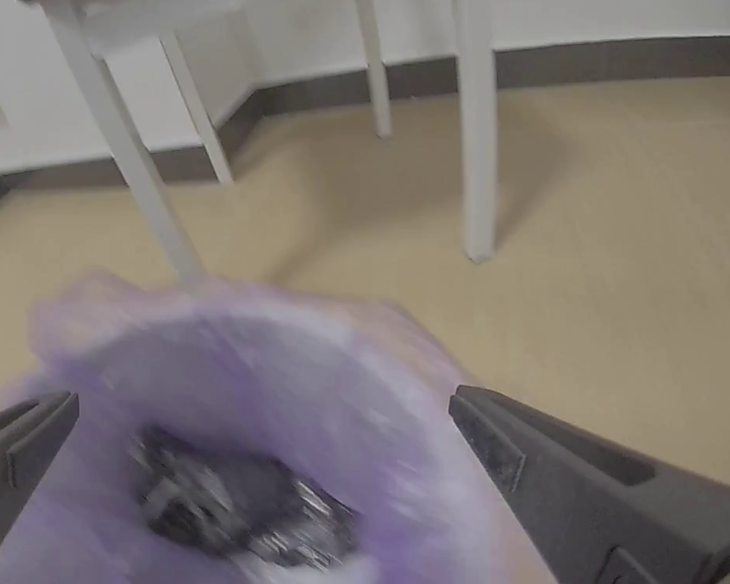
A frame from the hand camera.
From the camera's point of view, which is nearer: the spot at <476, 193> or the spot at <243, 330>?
the spot at <243, 330>
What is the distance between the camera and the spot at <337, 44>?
0.769 m
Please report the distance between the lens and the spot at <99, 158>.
0.741 m
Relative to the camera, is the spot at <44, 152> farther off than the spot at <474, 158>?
yes
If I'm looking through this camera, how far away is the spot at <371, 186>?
0.652 m
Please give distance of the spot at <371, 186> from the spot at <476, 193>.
0.248 m
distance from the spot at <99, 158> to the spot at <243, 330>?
0.837 m
